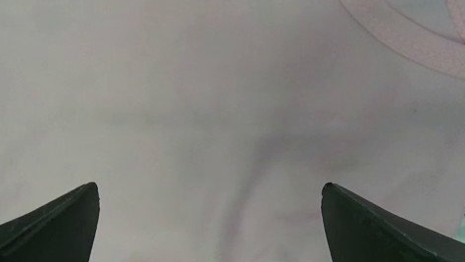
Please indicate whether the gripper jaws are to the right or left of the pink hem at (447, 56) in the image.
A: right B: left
B
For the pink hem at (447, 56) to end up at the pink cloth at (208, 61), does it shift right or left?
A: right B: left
B
